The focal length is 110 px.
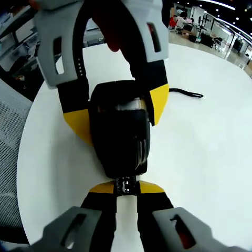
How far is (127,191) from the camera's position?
100 mm

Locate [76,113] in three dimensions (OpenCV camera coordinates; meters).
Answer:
(-0.039, -0.010, 0.081)

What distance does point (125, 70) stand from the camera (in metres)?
0.229

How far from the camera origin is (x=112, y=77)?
0.711 feet

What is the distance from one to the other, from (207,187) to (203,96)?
179 mm

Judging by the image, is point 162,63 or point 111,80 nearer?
point 162,63

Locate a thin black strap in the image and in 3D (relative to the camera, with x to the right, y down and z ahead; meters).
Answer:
[186, 93], at (0.116, -0.065, 0.187)

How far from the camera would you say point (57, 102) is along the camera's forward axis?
0.624ft

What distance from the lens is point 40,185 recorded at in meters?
0.113

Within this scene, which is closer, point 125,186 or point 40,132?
point 125,186

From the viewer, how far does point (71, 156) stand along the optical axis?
138 millimetres

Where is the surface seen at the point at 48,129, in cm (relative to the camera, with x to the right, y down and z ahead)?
(-13.4, 0.6, 16.0)

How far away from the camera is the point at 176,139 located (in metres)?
0.145

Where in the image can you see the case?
(118,136)

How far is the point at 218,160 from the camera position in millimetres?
123

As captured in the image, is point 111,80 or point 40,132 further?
point 111,80

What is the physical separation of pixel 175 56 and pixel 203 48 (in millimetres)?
3649

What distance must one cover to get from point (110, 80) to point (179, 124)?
156mm

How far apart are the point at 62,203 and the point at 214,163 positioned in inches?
8.87
